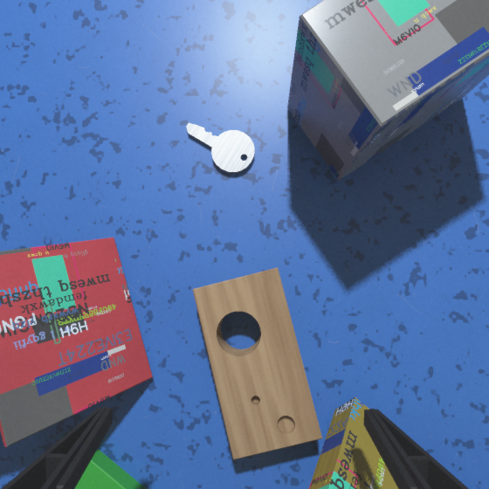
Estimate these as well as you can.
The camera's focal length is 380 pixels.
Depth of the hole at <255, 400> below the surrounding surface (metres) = 0.004
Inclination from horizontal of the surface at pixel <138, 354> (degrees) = 51
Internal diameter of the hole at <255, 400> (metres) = 0.005
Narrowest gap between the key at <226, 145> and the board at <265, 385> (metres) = 0.058
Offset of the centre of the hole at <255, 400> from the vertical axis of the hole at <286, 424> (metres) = 0.019
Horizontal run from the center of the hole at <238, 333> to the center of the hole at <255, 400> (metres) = 0.034
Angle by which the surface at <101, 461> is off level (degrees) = 90
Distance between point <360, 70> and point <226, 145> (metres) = 0.095
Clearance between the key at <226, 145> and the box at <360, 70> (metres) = 0.028
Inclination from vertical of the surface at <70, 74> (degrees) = 90
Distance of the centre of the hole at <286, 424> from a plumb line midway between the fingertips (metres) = 0.029
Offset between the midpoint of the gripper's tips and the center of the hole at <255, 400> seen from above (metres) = 0.011
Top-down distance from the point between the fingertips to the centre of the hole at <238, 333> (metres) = 0.024
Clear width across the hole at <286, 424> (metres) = 0.009
